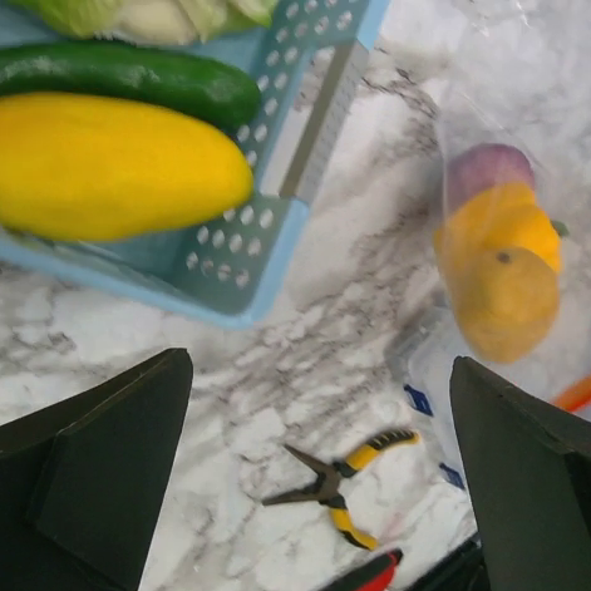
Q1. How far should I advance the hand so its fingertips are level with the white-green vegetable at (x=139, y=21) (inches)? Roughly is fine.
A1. ~5 inches

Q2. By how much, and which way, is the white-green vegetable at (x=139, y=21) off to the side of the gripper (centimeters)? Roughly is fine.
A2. left by 8 centimeters

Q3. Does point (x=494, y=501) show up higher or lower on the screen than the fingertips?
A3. lower

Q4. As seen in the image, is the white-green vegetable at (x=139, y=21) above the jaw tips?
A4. yes

